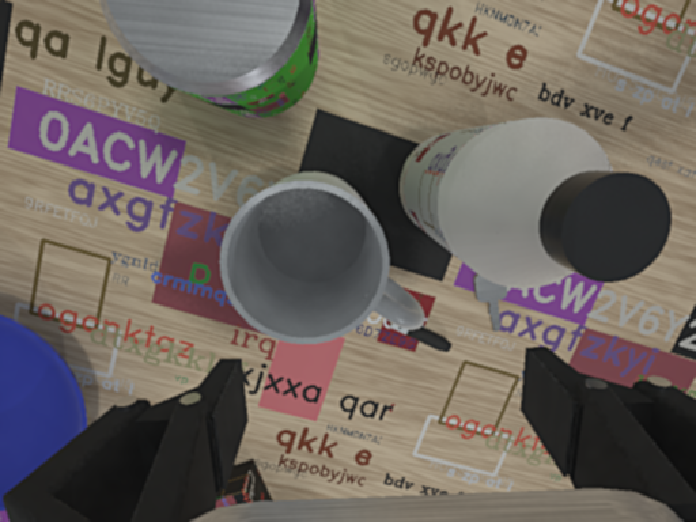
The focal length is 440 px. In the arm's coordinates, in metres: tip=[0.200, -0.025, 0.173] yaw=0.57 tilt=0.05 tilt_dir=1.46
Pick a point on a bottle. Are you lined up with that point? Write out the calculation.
Bottle: at (521, 208)
Going straight down, the gripper lands at: (354, 261)
Error right in the image: about 0.047 m
Error up in the image: about 0.049 m
Image right, in the arm's axes = (cos(yaw), sin(yaw)) = (cos(0.57), sin(0.57)) = (0.842, 0.540)
Image up, in the arm's axes = (-sin(yaw), cos(yaw)) = (-0.540, 0.842)
Move = error right * image right + error up * image up = 0.047 * (0.842, 0.540) + 0.049 * (-0.540, 0.842) = (0.013, 0.067) m
New position = tip + move = (0.200, -0.025) + (0.013, 0.067) = (0.213, 0.042) m
Length of the move = sqrt(0.013^2 + 0.067^2) = 0.068 m
Lined up (within 0.02 m)? 0.068 >= 0.02, so no
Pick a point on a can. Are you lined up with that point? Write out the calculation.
Can: at (223, 48)
Going straight down, the gripper lands at: (354, 261)
Error right in the image: about -0.048 m
Error up in the image: about 0.105 m
Image right, in the arm's axes = (cos(yaw), sin(yaw)) = (cos(0.57), sin(0.57)) = (0.842, 0.540)
Image up, in the arm's axes = (-sin(yaw), cos(yaw)) = (-0.540, 0.842)
Move = error right * image right + error up * image up = -0.048 * (0.842, 0.540) + 0.105 * (-0.540, 0.842) = (-0.097, 0.062) m
New position = tip + move = (0.200, -0.025) + (-0.097, 0.062) = (0.103, 0.037) m
Length of the move = sqrt((-0.097)^2 + 0.062^2) = 0.115 m
Lined up (within 0.02 m)? 0.115 >= 0.02, so no
